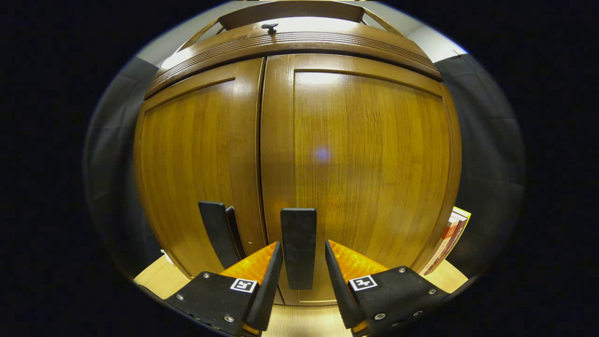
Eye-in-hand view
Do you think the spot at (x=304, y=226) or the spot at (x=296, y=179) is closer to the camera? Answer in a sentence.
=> Measured from the camera, the closer of the spot at (x=304, y=226) and the spot at (x=296, y=179) is the spot at (x=304, y=226).
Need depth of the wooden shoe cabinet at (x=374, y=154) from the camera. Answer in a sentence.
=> The camera is separated from the wooden shoe cabinet at (x=374, y=154) by 5.9 inches.
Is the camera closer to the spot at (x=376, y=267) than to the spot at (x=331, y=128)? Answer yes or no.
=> Yes.
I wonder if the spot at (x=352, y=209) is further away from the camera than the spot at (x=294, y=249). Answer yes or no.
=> Yes.
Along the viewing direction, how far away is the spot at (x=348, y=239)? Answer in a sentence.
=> The spot at (x=348, y=239) has a depth from the camera of 6.6 inches.
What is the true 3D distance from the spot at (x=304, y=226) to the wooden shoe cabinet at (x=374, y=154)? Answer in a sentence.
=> A string stretched from the spot at (x=304, y=226) to the wooden shoe cabinet at (x=374, y=154) would measure 4.4 inches.
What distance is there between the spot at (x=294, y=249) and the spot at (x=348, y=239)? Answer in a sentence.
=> The straight-line distance between the spot at (x=294, y=249) and the spot at (x=348, y=239) is 3.1 inches.
